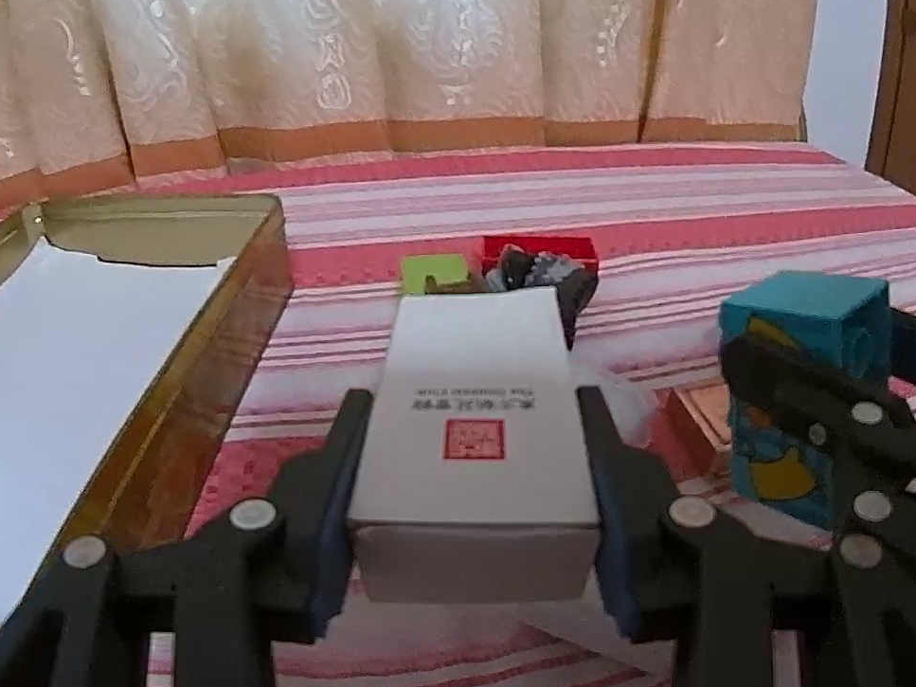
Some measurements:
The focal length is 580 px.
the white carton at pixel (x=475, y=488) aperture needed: 4 cm
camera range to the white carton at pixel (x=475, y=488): 9 cm
